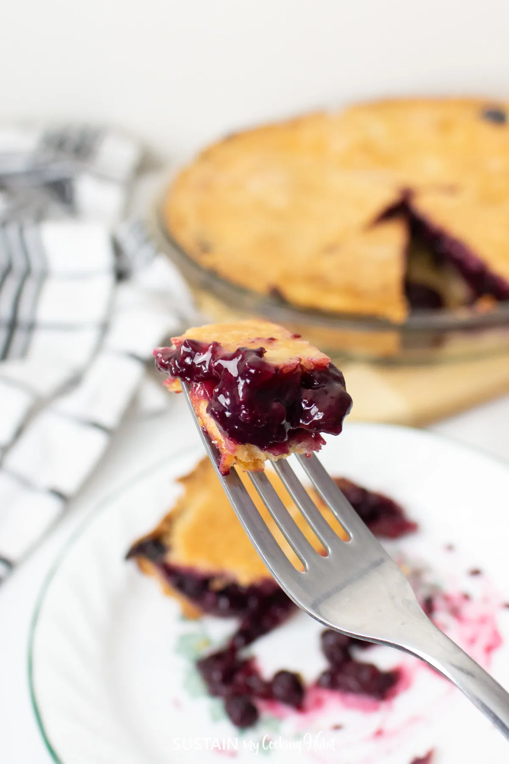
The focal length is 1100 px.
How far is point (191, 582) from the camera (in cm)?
26.4
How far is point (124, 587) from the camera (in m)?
0.27
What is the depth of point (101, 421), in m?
0.31
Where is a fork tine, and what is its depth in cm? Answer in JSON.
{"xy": [248, 513], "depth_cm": 21.5}
